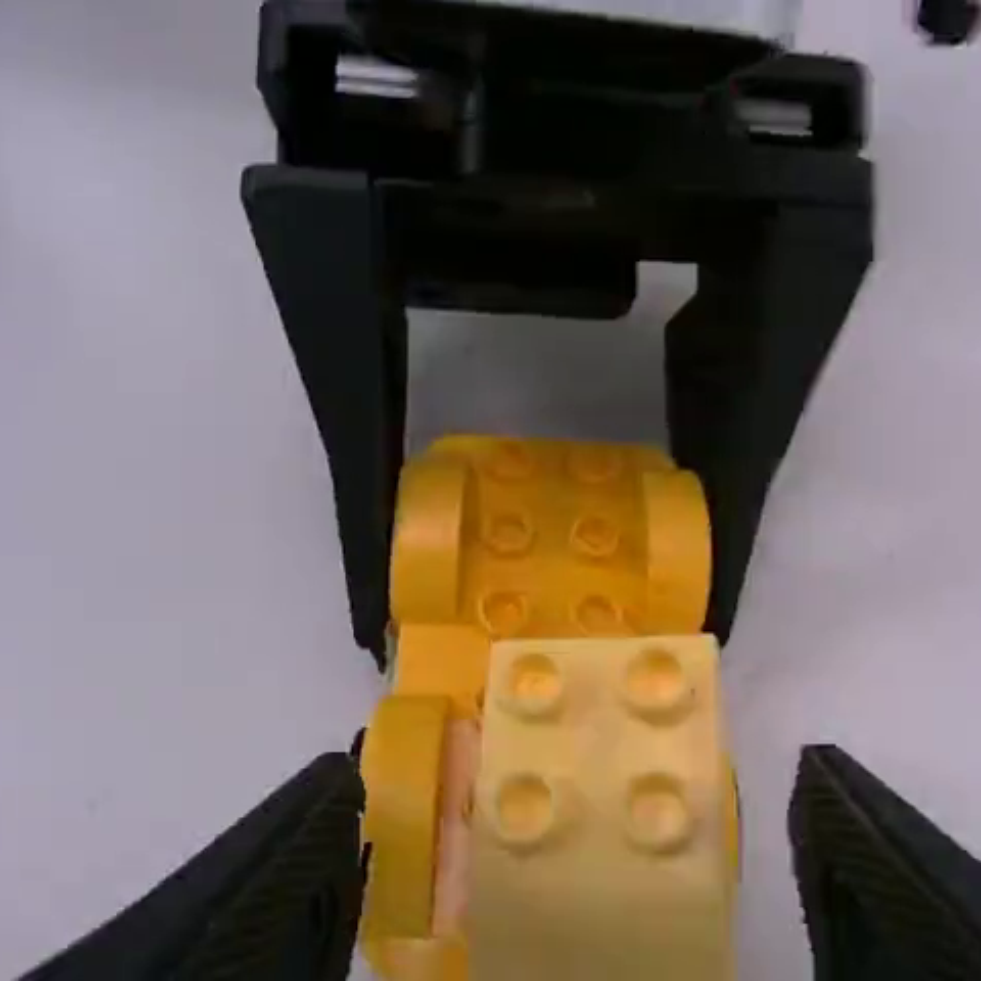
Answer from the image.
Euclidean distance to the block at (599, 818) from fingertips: 1.1 centimetres
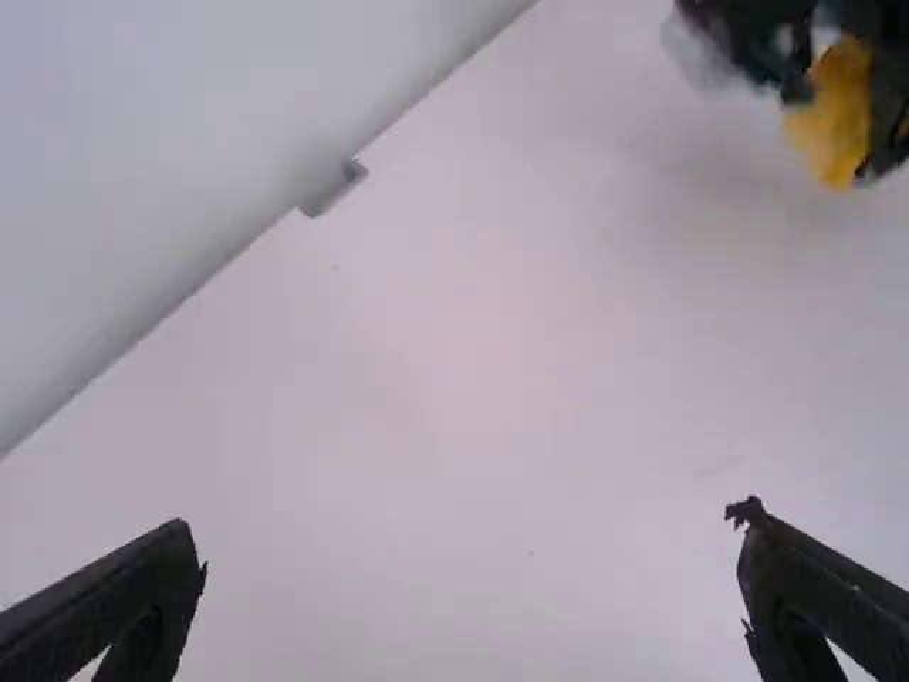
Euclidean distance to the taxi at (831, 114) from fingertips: 30.0 centimetres
